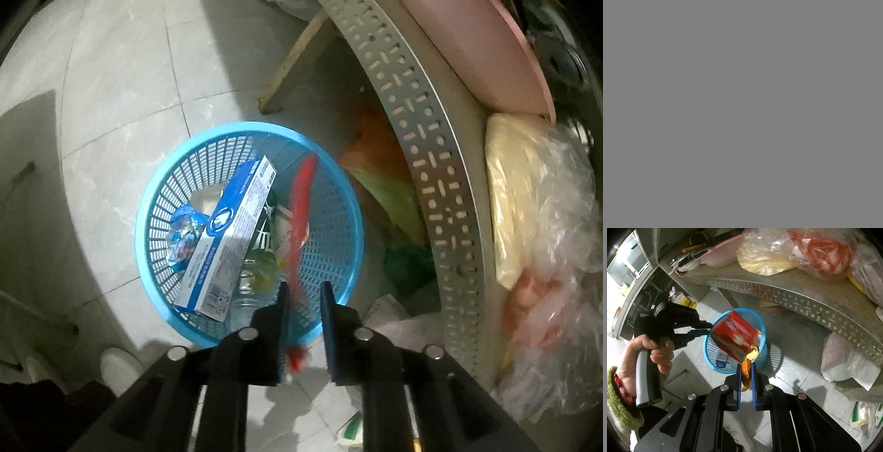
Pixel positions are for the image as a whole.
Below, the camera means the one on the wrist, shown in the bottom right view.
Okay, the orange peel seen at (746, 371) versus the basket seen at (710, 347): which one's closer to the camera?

The orange peel is in front.

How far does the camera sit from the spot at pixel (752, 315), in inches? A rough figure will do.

It's 15 inches away.

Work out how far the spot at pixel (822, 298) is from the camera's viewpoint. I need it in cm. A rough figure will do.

12 centimeters.

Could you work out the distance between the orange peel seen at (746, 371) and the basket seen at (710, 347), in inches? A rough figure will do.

Around 13 inches, point to point.

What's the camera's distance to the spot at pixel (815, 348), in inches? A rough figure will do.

Looks like 16 inches.

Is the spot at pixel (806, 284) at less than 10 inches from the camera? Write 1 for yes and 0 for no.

1

